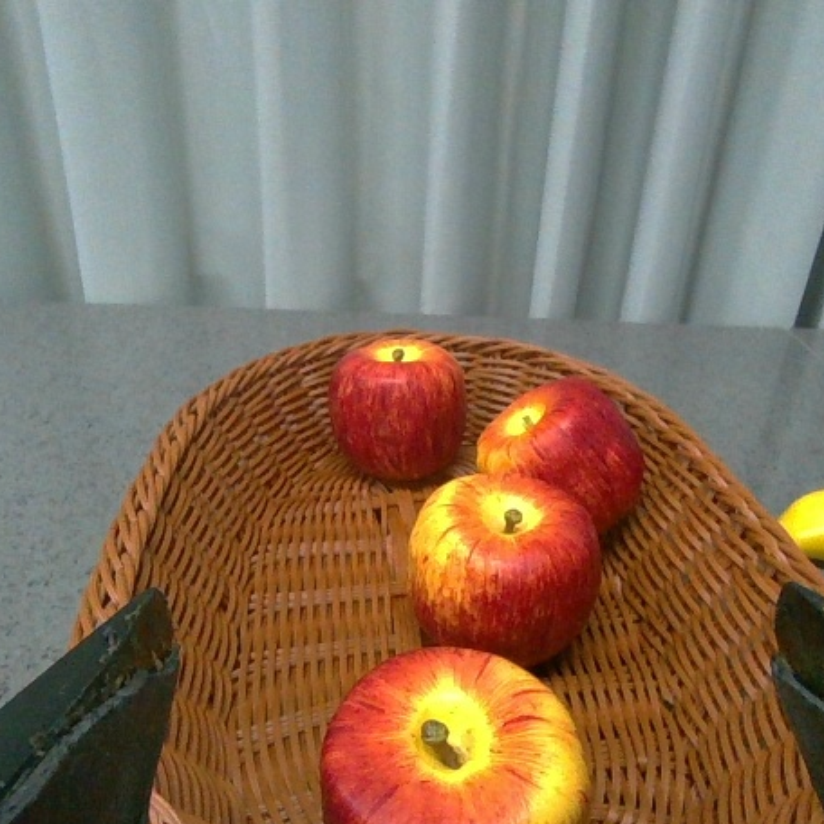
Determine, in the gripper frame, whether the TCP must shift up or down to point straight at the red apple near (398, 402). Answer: In the tool frame, pointing straight at the red apple near (398, 402) requires the gripper to move down.
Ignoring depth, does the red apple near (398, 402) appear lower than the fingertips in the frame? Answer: No.
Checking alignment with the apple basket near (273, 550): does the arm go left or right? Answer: That's left.
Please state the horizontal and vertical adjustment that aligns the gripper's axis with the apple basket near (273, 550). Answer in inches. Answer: Go 2.5 in to the left and 5.5 in down.
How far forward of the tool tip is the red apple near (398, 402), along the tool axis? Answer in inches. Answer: Approx. 8.9 in.
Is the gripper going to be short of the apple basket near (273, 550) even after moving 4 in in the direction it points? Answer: yes
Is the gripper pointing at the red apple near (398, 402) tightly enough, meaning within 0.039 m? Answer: no
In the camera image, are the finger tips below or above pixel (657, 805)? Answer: The finger tips appear above pixel (657, 805) in the camera image.
